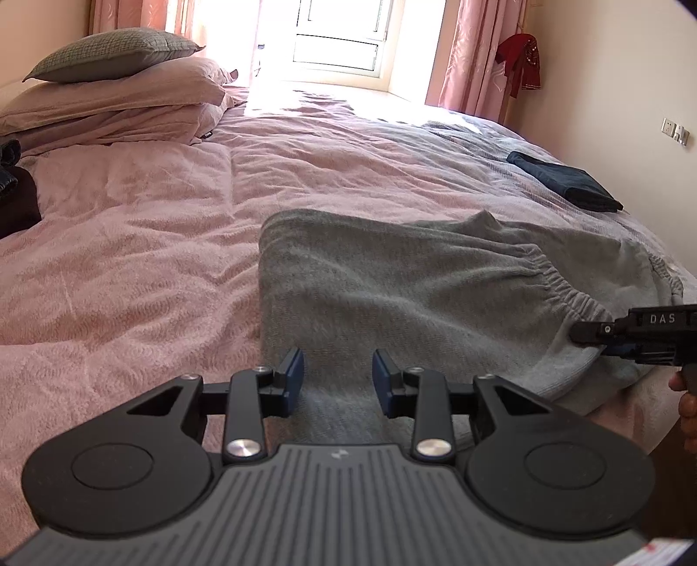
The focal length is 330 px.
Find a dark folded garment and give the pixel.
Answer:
[566, 181]

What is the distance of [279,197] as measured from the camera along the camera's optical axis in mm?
422

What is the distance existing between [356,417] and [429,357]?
0.063 metres

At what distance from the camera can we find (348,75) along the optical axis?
2.407 m

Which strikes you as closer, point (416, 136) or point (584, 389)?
point (584, 389)

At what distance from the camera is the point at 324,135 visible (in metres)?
0.693

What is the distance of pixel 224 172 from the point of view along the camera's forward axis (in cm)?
48.7

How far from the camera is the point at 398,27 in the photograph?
213.0 centimetres

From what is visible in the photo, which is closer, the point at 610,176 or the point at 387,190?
the point at 387,190

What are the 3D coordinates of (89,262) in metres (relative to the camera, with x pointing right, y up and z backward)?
(-0.229, 0.013, -0.235)

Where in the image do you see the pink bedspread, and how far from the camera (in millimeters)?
[131,261], 249 millimeters

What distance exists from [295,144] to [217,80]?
1.142 feet

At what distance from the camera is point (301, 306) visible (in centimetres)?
20.3

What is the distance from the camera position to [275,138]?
60.9 cm

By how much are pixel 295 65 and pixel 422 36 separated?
1060mm

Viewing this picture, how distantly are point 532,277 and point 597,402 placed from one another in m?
0.135

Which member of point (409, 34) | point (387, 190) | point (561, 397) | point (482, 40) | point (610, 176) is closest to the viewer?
point (561, 397)

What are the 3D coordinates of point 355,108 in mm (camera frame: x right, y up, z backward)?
(56, 592, -1039)

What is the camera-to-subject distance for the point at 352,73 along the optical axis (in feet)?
7.865
